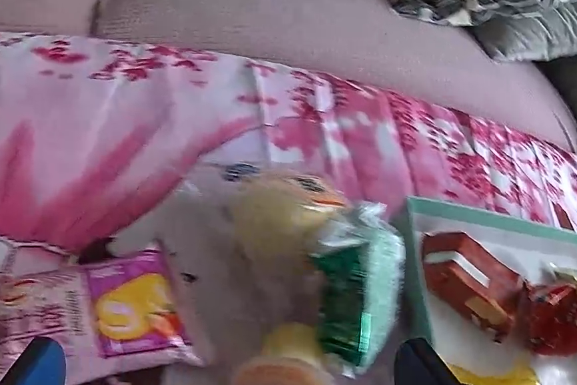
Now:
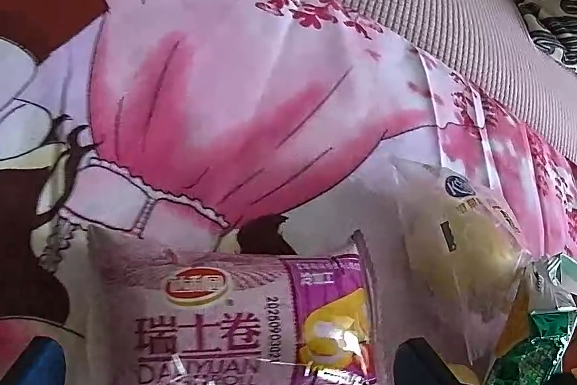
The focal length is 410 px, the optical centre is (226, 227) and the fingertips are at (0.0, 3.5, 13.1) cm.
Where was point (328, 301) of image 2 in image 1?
[116, 286]
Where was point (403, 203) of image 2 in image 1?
[217, 198]
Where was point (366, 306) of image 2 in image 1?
[162, 285]
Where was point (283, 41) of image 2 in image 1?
[111, 100]
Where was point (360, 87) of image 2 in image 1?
[180, 117]
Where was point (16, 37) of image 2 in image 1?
out of view
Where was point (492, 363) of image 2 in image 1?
[317, 312]
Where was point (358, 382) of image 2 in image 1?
[166, 346]
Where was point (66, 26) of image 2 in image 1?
out of view
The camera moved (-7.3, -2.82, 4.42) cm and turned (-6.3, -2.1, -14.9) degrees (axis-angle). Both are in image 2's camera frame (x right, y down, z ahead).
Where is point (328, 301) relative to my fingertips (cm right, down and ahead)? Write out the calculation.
Same point in image 1: (116, 286)
Lens distortion: small
Without the rotation = (116, 286) rotated by (6.3, 2.1, 14.9) degrees = (127, 213)
Shift in x = 127 − 328 = -201 px
Pixels from centre = 127 − 226 = -99 px
Depth = (focal length × move right − pixels from centre × move ahead) ÷ shift = (410 × (-7.3) − (-99) × 4.42) ÷ (-201) = (-2993 − (-437.58)) ÷ (-201) = -2555.42 ÷ (-201) = 12.7 cm
Right of the camera ≈ 3.3 cm
Down from the camera ≈ 2.4 cm
From the fingertips = (right, down, depth) − fingertips = (3.3, 2.4, 12.7) − (0.0, 3.5, 13.1) = (3.3, -1.1, -0.4) cm
Would the fingertips close on that exact spot? maybe
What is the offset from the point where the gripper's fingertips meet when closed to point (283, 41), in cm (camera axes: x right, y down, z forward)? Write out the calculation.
Same point in image 1: (111, 100)
Lens distortion: too large to triangulate
Depth ≈ 21.6 cm
Right of the camera ≈ 3.3 cm
Down from the camera ≈ -10.7 cm
From the fingertips = (right, down, depth) − fingertips = (3.3, -10.7, 21.6) − (0.0, 3.5, 13.1) = (3.3, -14.2, 8.5) cm
Would the fingertips close on that exact spot? no
